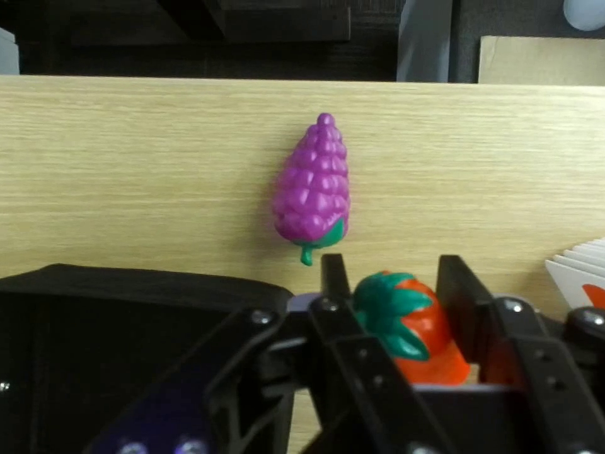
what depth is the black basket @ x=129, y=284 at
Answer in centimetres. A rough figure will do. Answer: 26 cm.
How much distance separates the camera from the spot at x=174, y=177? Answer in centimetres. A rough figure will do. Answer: That's 30 cm.
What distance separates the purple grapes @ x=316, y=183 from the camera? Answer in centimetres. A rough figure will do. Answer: The depth is 25 cm.
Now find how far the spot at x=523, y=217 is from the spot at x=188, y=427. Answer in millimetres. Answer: Looks like 261 mm.
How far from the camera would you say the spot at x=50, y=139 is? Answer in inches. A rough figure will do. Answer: That's 12 in.
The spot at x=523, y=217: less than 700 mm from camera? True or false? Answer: True.
